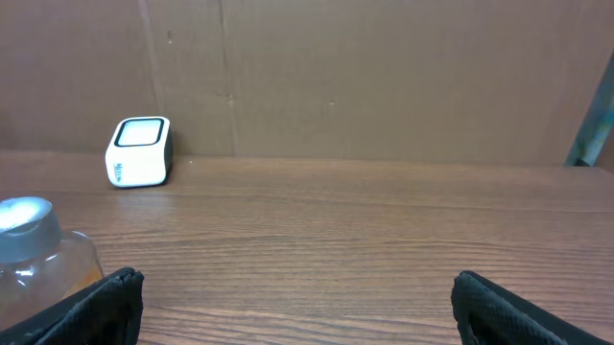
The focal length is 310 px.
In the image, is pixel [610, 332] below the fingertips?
yes
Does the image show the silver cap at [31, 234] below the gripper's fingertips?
no
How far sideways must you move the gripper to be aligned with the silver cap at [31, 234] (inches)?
left 6 in
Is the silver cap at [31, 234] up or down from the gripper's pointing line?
down
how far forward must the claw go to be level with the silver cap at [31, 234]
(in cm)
roughly 6 cm
